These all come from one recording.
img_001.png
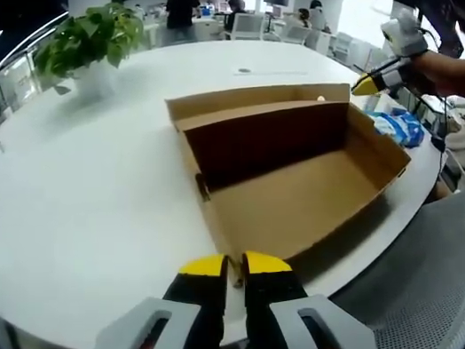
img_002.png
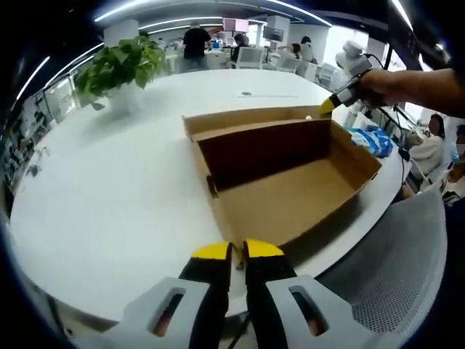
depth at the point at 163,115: 422mm
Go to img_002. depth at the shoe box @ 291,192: 255mm
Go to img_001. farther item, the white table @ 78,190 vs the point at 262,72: the point at 262,72
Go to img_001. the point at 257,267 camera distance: 94mm
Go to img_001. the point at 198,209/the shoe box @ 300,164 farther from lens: the shoe box @ 300,164
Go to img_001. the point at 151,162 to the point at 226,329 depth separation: 139mm
